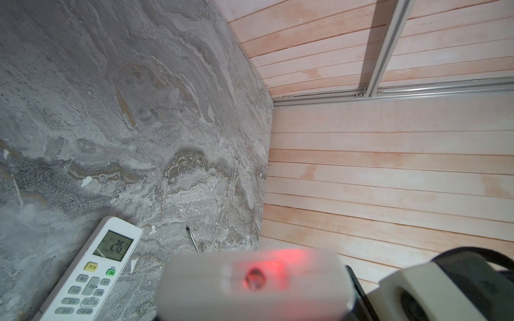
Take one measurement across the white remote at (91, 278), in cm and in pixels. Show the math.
True size ≈ 5.5 cm
Edge pixels: (71, 264), (109, 291)
Size in pixels = √((109 − 71)² + (291 − 264)²) = 47 px
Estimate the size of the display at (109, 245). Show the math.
True size ≈ 3.4 cm
Edge pixels: (100, 241), (126, 252)
Size in pixels = √((126 − 100)² + (252 − 241)²) = 28 px
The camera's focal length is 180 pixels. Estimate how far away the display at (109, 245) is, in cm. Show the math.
Depth = focal length × true size / size in pixels = 180 × 3.4 / 28 = 21.9 cm
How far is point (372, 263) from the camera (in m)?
0.655
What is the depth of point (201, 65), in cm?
36.9
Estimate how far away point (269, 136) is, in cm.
78.4
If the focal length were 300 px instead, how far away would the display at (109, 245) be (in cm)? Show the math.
Depth = focal length × true size / size in pixels = 300 × 3.4 / 28 = 36.4 cm
